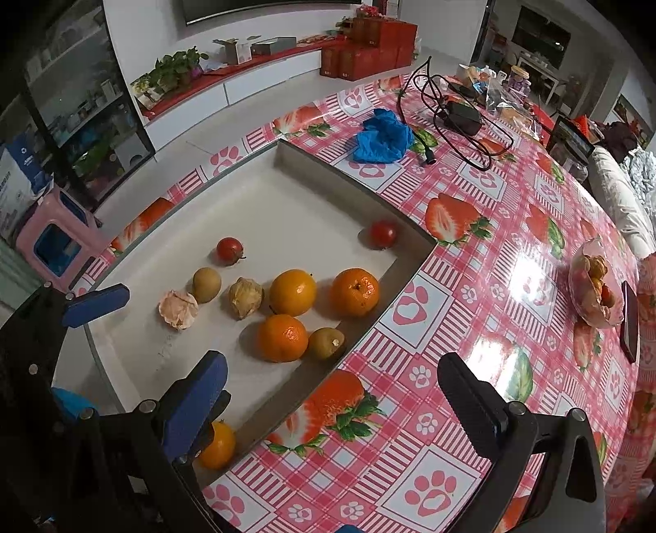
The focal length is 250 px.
**Camera-to-shallow white box at (x=254, y=197) range?**
10.1 inches

**Estimate depth: point (x=333, y=314).**
8.0 inches

**So is point (x=216, y=136) further from the camera than 65 inches, would you say?**
no

**For this image, determine the depth of point (x=281, y=465).**
6.0 inches

**Which one is less deep in the scene, point (x=256, y=69) or point (x=474, y=124)?**
point (x=474, y=124)

**How far away from the viewer does point (x=462, y=130) sit?**
13.6 inches

**How far from the camera would you say point (x=209, y=450) is?**
4.9 inches

